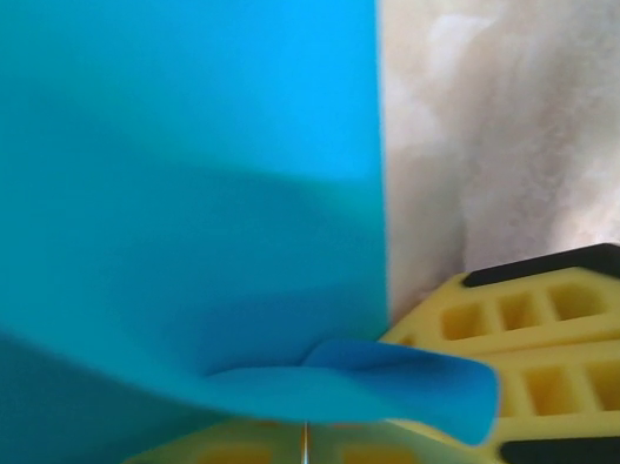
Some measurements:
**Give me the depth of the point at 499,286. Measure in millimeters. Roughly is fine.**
About 105 mm

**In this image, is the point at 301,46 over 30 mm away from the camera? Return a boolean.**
True

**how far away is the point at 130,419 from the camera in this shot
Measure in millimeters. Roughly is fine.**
About 72 mm

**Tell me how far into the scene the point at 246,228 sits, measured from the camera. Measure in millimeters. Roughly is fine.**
About 76 mm

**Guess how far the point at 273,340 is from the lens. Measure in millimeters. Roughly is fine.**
About 88 mm

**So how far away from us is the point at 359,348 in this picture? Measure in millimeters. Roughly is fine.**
About 89 mm

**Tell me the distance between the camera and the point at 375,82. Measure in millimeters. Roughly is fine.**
About 85 mm

